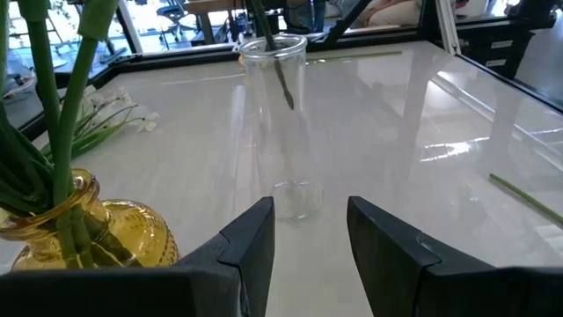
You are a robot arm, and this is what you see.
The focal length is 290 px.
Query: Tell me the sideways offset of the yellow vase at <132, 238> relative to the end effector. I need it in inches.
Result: left: 3.0
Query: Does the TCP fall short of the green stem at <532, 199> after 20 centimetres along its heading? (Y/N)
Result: N
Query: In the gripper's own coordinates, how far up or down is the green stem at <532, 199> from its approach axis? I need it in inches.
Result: down: 2.2
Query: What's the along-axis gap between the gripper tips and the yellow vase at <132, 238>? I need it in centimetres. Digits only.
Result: 0.8
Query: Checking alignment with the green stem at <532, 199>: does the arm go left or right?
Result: right
